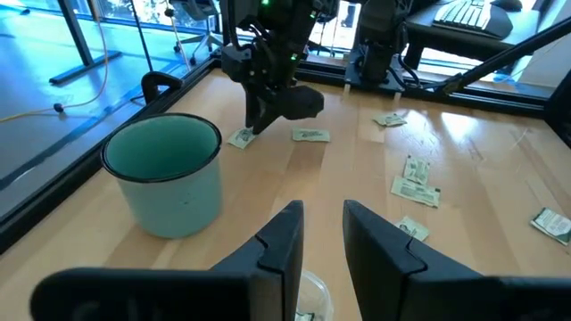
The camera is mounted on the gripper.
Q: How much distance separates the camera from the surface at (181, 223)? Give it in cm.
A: About 29.6 cm.
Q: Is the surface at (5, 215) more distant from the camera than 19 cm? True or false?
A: True.
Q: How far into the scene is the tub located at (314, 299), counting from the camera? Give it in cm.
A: About 26.8 cm.
